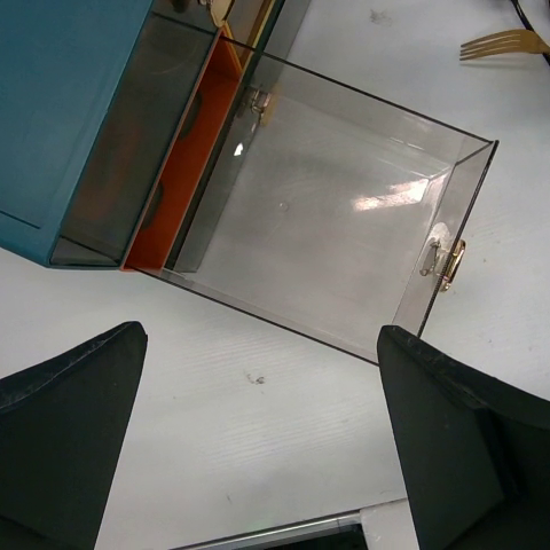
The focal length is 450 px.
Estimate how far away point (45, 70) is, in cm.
19.9
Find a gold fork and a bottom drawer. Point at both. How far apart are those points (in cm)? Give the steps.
Gold fork: at (519, 40), depth ≈ 40.0 cm
Bottom drawer: at (336, 195), depth ≈ 41.8 cm
Gap across the image ≈ 21.4 cm
Depth gap = 41.8 - 40.0 = 1.8 cm
Straight-line distance = sqrt(gap across the image^2 + depth gap^2) = sqrt(21.4^2 + 1.8^2) = 21.5 cm
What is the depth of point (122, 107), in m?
0.205
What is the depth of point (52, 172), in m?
0.197
